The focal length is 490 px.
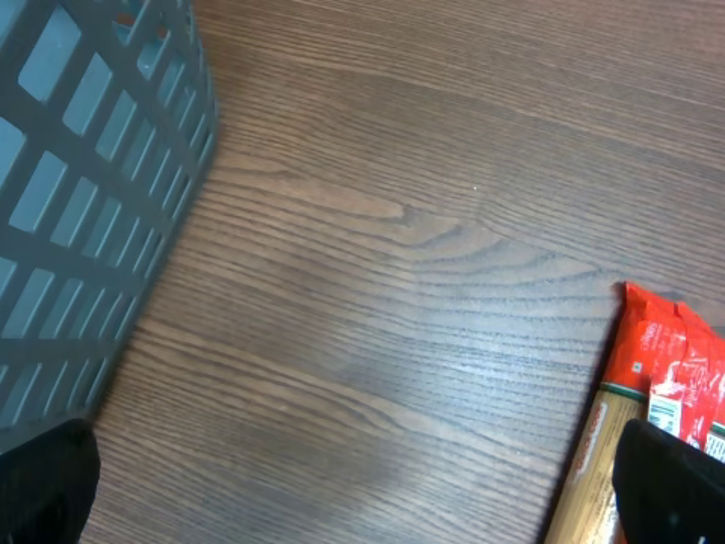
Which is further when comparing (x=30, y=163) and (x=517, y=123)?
(x=517, y=123)

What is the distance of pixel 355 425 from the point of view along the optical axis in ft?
0.980

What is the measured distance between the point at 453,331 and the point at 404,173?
0.360 feet

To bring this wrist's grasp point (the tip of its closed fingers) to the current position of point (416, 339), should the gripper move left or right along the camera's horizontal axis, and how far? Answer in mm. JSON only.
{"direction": "right", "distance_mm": 37}

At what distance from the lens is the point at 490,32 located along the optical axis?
13.83 inches

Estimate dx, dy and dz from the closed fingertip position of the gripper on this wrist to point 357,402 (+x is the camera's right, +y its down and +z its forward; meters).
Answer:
(0.000, 0.046, 0.206)

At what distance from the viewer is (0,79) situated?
0.413ft

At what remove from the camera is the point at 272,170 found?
0.329m

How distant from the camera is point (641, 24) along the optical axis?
13.93 inches

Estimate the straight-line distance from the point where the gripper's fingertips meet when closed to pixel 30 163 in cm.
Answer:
13.0

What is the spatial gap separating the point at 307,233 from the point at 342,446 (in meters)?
0.135

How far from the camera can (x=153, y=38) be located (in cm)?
19.1

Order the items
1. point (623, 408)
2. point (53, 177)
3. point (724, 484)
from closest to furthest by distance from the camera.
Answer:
point (724, 484) < point (53, 177) < point (623, 408)

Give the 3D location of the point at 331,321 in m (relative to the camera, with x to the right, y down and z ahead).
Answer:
(-0.020, 0.031, 0.311)

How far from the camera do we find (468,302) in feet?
1.029

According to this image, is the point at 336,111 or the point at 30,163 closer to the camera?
the point at 30,163

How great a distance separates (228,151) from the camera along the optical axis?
332 mm

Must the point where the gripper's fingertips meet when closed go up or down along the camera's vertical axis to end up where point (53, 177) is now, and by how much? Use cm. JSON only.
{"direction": "up", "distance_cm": 6.6}

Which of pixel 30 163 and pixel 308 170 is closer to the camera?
pixel 30 163

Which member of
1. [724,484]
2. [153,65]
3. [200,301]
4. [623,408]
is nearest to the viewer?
[724,484]

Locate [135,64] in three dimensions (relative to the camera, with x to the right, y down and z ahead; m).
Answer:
(-0.086, -0.079, 0.183)

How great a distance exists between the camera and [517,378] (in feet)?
1.001

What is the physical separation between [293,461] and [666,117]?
33.7 centimetres

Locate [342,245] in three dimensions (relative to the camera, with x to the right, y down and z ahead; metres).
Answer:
(-0.014, -0.017, 0.320)

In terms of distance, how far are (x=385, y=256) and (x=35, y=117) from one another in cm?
21.2

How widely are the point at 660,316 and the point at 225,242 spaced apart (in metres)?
0.270

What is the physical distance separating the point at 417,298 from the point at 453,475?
10.9cm
